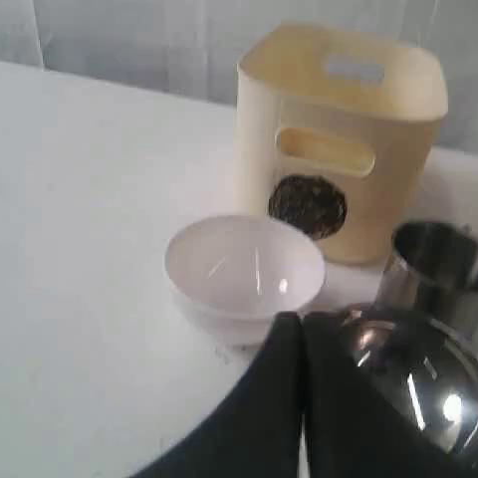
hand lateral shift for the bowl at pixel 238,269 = Left by 4.6 centimeters
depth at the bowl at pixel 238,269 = 38.4 centimeters
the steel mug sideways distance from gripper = Right by 12.1 centimeters
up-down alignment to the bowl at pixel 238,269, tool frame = Down by 10.1 centimeters
